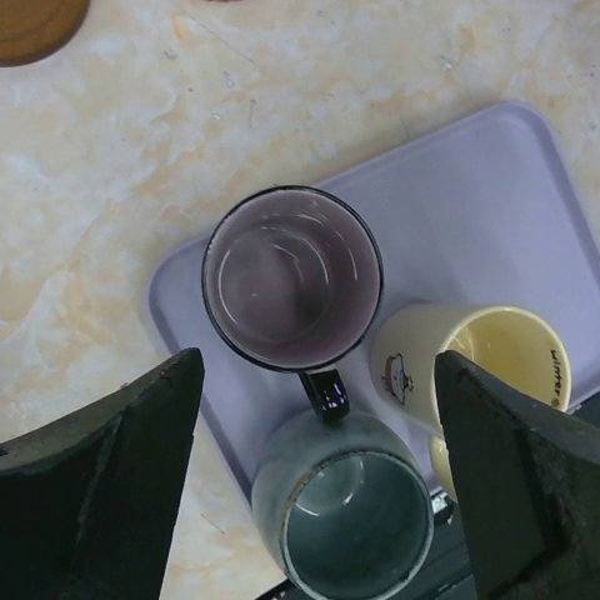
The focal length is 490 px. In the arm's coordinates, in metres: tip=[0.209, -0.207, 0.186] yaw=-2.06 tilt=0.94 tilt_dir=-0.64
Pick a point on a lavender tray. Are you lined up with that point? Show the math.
Lavender tray: pixel (473, 213)
Where the gripper would land if it went straight down: (278, 347)
Error right in the picture: about 0.144 m
Error up in the picture: about 0.091 m
Picture right, in the arm's axes = (cos(yaw), sin(yaw)) = (cos(-2.06), sin(-2.06)) = (-0.470, -0.883)
Picture up, in the arm's axes = (-sin(yaw), cos(yaw)) = (0.883, -0.470)
Move = error right * picture right + error up * picture up = 0.144 * (-0.470, -0.883) + 0.091 * (0.883, -0.470) = (0.013, -0.170) m
Goal = tip + move = (0.209, -0.207) + (0.013, -0.170) = (0.222, -0.377) m
Length of the move = sqrt(0.013^2 + (-0.170)^2) = 0.170 m
Lined up (within 0.02 m)? 0.170 >= 0.02, so no
